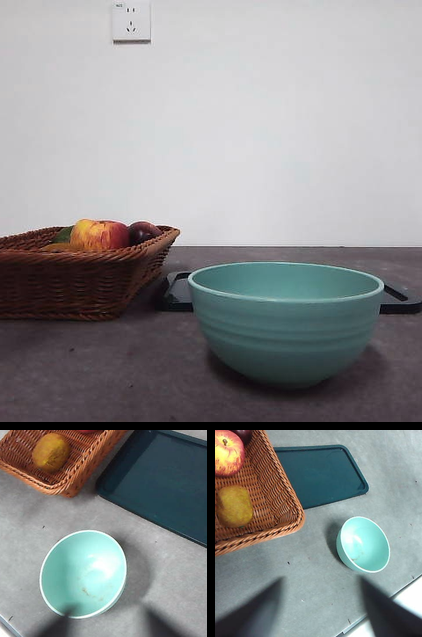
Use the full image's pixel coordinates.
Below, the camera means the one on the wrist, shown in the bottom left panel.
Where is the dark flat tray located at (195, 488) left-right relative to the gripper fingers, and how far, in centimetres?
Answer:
right 13.3 cm
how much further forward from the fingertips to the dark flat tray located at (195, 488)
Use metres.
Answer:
0.298 m
